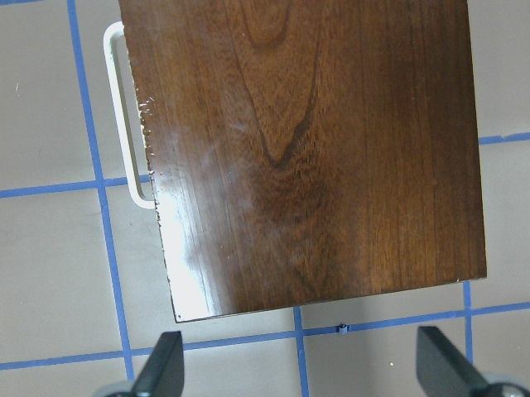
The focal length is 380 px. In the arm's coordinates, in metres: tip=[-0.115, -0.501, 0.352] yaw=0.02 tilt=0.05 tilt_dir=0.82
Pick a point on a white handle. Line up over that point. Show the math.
White handle: pixel (114, 31)
Spot straight below the gripper: (277, 257)
Gap right in the picture ≈ -0.136 m
Gap up in the picture ≈ 0.195 m
Picture right, in the arm's axes = (cos(yaw), sin(yaw)) = (cos(0.02), sin(0.02)) = (1.000, 0.020)
Picture up, in the arm's axes = (-sin(yaw), cos(yaw)) = (-0.020, 1.000)
Move = gap right · picture right + gap up · picture up = -0.136 · (1.000, 0.020) + 0.195 · (-0.020, 1.000) = (-0.140, 0.192) m
New position = tip + move = (-0.115, -0.501) + (-0.140, 0.192) = (-0.255, -0.309) m
Length of the move = √((-0.140)² + 0.192²) = 0.238 m
Lined up to begin with (within 0.02 m)? 0.238 ≥ 0.02, so no
